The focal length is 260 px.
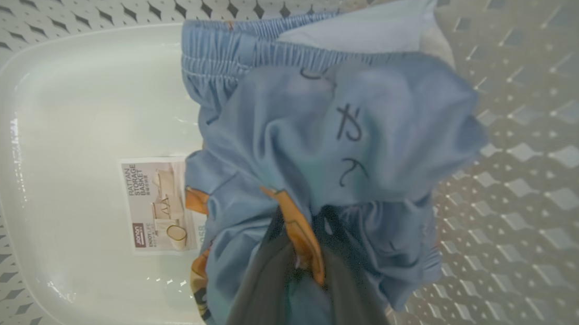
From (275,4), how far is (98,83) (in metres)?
0.115

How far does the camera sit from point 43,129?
16.4 centimetres

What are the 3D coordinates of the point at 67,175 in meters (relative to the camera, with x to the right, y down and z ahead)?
(-0.144, 0.008, 0.168)

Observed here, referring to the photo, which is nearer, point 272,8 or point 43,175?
point 272,8

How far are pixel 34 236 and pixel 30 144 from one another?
0.210ft

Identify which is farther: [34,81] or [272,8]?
[34,81]

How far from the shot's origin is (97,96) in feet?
0.520

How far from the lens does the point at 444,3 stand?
11.8 centimetres

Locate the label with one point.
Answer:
[150,206]

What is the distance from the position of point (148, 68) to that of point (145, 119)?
3.0 cm

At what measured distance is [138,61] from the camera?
0.494 ft

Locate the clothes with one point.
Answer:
(342,128)

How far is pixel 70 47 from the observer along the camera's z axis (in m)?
0.149

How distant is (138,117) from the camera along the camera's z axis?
0.159 meters

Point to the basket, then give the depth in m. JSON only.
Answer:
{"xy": [66, 128], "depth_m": 0.163}

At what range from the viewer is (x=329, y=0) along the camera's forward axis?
0.119m

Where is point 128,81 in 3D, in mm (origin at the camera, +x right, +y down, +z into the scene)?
(-95, -48, 155)

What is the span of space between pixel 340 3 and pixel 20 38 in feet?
0.574

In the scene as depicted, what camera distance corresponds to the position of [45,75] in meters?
0.157
